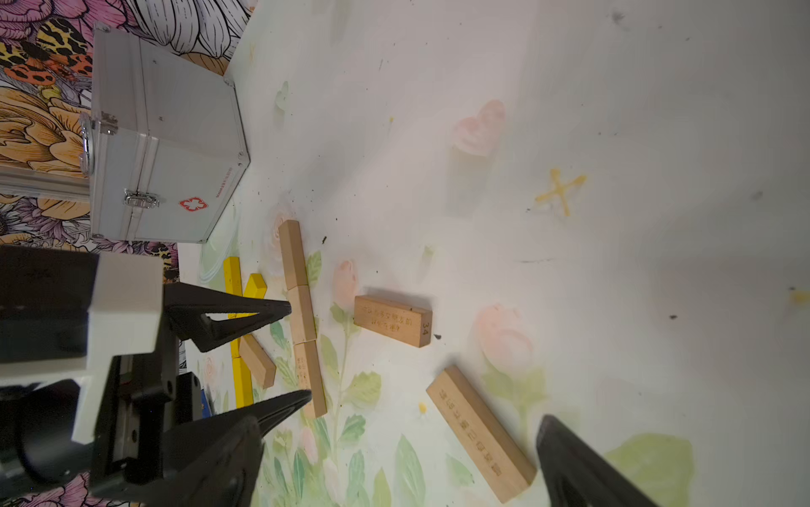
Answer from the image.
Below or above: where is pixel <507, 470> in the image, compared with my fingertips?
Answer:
Pixel <507, 470> appears below the fingertips in the image.
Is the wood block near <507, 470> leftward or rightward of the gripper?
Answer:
My answer: right.
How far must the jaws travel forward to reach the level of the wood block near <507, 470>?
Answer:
About 0.038 metres, forward only.
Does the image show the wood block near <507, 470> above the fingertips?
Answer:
No.
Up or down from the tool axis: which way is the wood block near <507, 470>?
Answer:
It's down.
